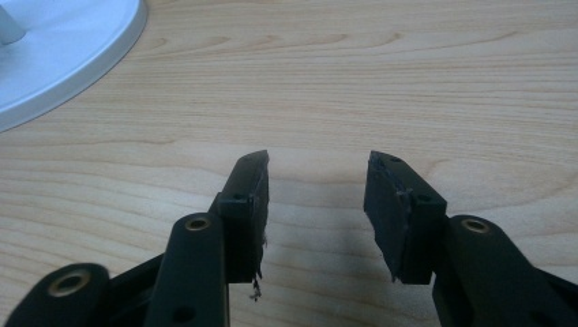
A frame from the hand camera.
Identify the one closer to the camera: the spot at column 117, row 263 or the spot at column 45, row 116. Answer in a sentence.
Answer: In this photo, of the spot at column 117, row 263 and the spot at column 45, row 116, the one closer to the camera is the spot at column 117, row 263.
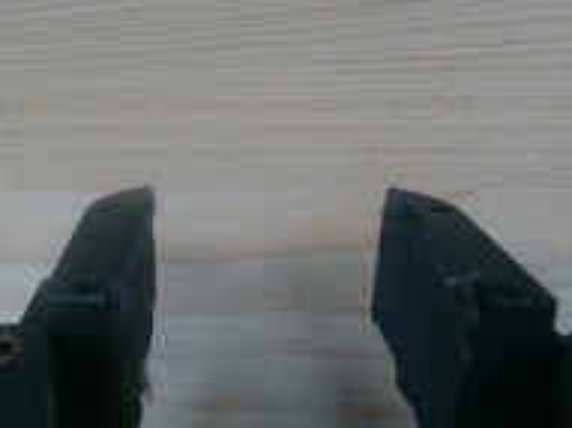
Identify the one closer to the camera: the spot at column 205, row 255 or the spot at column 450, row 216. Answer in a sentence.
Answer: In this photo, of the spot at column 205, row 255 and the spot at column 450, row 216, the one closer to the camera is the spot at column 450, row 216.
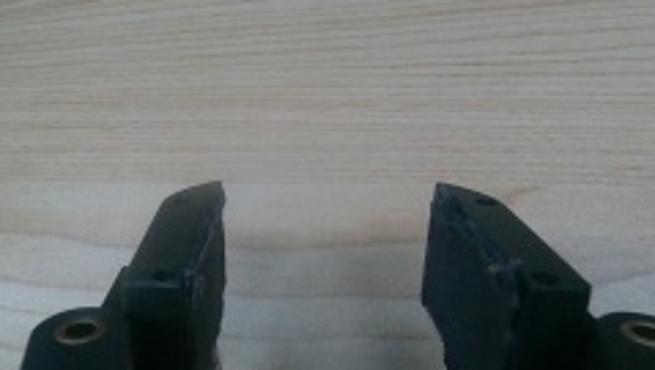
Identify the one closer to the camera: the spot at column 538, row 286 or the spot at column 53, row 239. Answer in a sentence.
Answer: In this photo, of the spot at column 538, row 286 and the spot at column 53, row 239, the one closer to the camera is the spot at column 538, row 286.
